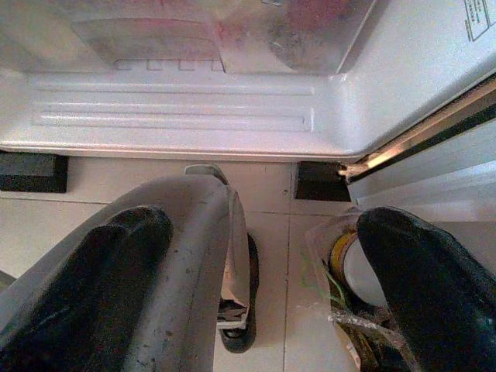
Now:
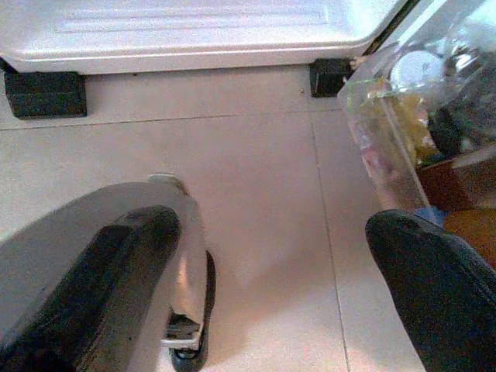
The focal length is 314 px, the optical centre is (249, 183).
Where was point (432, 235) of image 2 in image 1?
on the gripper
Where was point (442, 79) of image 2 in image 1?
hidden
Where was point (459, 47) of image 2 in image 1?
hidden
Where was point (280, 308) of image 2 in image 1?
out of view
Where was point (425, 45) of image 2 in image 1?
hidden
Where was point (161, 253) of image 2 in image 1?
on the gripper
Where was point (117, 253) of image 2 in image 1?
on the gripper
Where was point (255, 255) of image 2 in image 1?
hidden
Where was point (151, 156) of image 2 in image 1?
hidden
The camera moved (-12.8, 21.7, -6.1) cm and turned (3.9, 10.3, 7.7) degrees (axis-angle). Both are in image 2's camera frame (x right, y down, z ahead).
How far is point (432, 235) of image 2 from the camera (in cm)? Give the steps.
In image 1: it moves with the camera, so can't triangulate
Depth by eye ≈ 7.6 cm
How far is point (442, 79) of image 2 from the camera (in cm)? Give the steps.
In image 1: hidden, so can't triangulate
Depth by eye ≈ 38.7 cm
